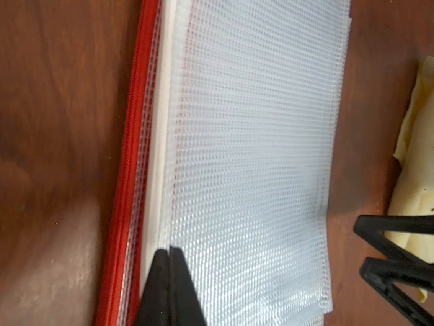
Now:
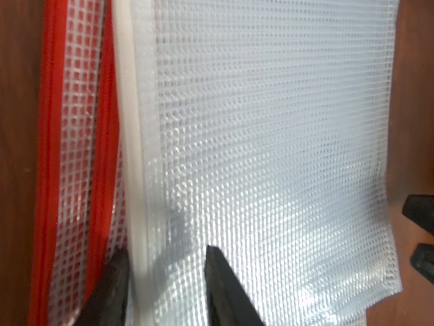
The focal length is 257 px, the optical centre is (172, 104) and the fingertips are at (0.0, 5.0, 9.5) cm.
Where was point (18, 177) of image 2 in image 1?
[103, 161]
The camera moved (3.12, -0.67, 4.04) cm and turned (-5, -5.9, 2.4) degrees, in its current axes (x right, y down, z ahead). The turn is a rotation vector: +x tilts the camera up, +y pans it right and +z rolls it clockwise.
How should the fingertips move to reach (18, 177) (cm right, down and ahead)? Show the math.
Same point in image 1: (103, 161)
Lens distortion: small
With the camera's turn undone = (103, 161) rotated by (5, 5.9, -2.4) degrees = (133, 139)
Parallax in x = 133 - 18 = 115 px
Pixels from centre = 133 - 172 = -39 px
Depth = (focal length × move right - pixels from centre × move ahead) / parallax = (257 × 3.12 - (-39) × 4.04) / 115 = (801.84 - (-157.56)) / 115 = 959.4 / 115 = 8.3 cm
Right of the camera ≈ -5.0 cm
Down from the camera ≈ 2.2 cm
From the fingertips = (right, down, depth) - fingertips = (-5.0, 2.2, 8.3) - (0.0, 5.0, 9.5) = (-5.0, -2.8, -1.2) cm
Would closing now pinch that exact spot? no
